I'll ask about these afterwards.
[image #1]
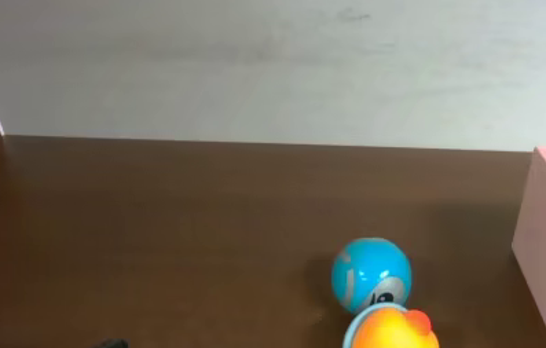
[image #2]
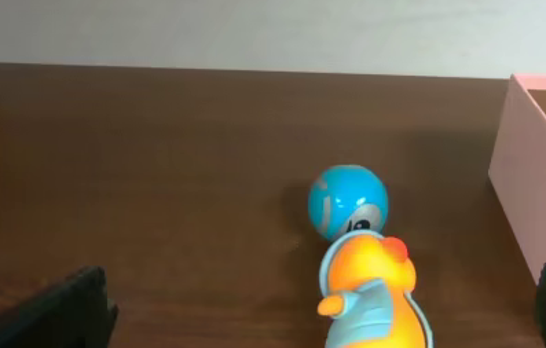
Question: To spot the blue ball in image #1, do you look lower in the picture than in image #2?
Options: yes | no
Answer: yes

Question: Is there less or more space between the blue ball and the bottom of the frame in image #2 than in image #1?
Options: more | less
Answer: more

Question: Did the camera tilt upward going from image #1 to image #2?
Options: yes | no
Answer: no

